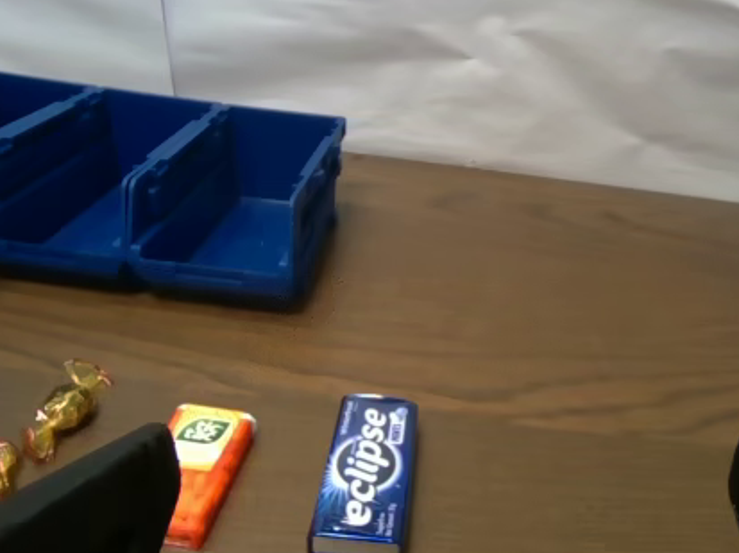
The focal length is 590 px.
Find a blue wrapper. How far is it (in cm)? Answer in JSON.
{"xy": [356, 535], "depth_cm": 23.0}
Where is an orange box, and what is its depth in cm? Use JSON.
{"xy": [204, 459], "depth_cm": 9.2}
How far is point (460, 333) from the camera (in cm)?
38.6
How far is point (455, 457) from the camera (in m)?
0.298
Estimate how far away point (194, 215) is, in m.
0.410
